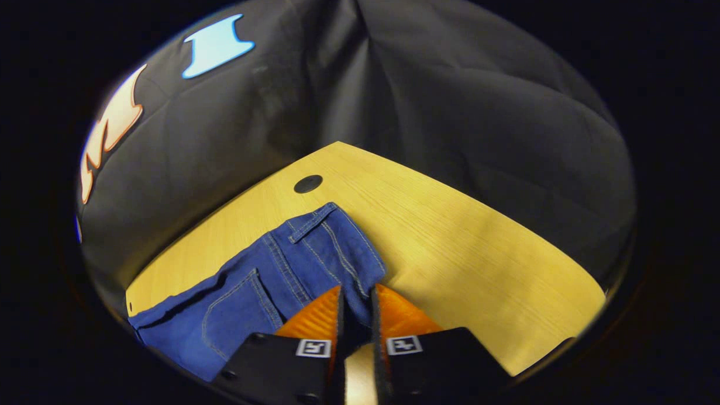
Q1. Quick one: depth of the jeans seen at 310,256, in mm? Just the number.
A1. 164

Q2. Now find how far the jeans seen at 310,256 is from the table seen at 479,251. (Unit: mm) Just the number.
A2. 168

Q3. How far is the table seen at 479,251 from me, looking through this camera, in mm? Just the number.
A3. 155

